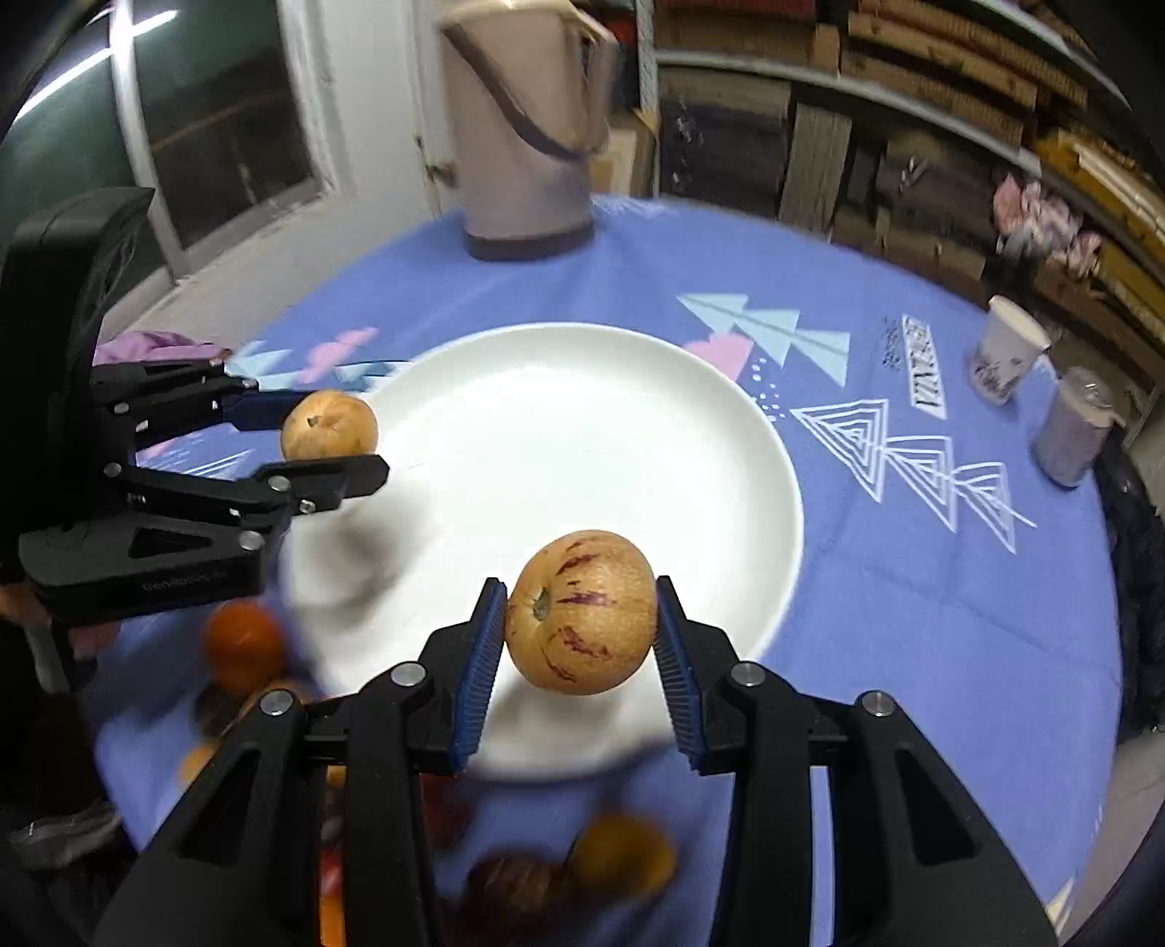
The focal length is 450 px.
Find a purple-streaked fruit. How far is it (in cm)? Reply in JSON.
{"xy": [581, 613], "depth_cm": 10.2}
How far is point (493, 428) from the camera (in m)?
0.270
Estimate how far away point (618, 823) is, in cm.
12.4
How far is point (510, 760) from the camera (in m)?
0.131
